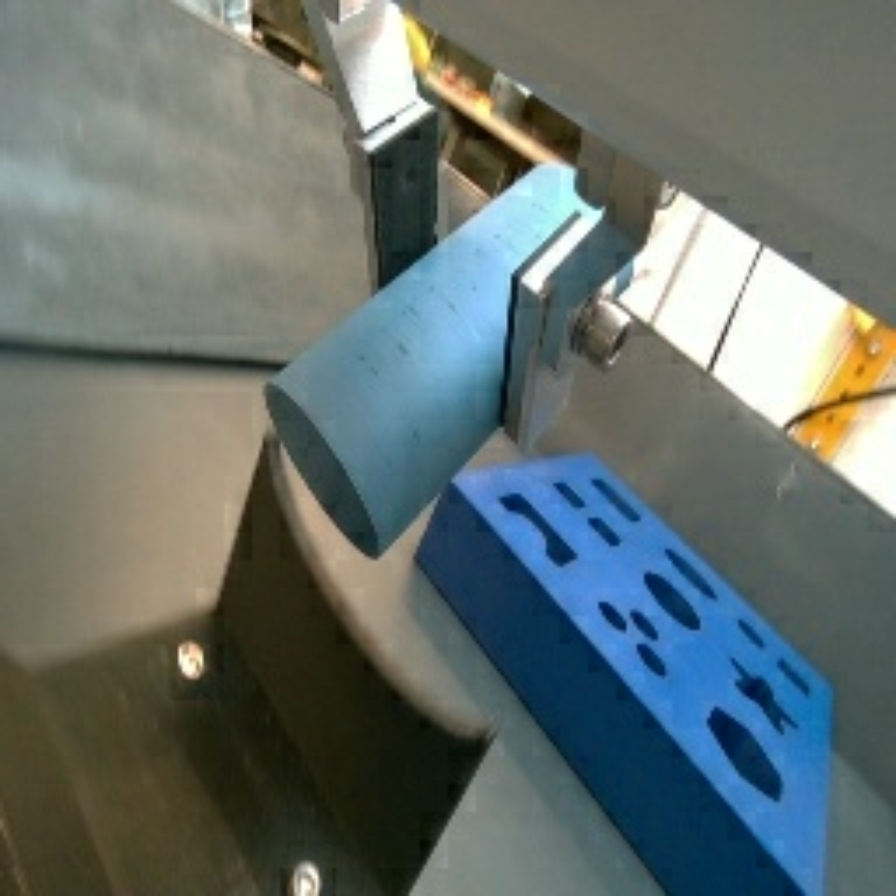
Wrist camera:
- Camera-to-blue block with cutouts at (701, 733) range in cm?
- Looks like 27.0 cm.
